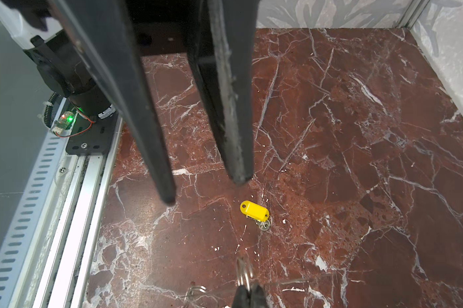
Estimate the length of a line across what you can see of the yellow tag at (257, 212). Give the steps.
Actual span ≈ 4.9 cm
Edges: (240, 205), (268, 217)
Span in pixels = sqrt((268 - 240)^2 + (217 - 205)^2) = 30 px
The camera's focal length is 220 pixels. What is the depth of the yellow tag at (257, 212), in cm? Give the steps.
Distance = focal length * actual span / span in pixels = 220 * 4.9 / 30 = 35.9 cm
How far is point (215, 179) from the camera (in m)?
0.39
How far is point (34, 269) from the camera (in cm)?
31.3
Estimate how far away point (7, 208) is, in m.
0.35
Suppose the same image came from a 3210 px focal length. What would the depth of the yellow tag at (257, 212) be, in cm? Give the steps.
Distance = focal length * actual span / span in pixels = 3210 * 4.9 / 30 = 524.3 cm
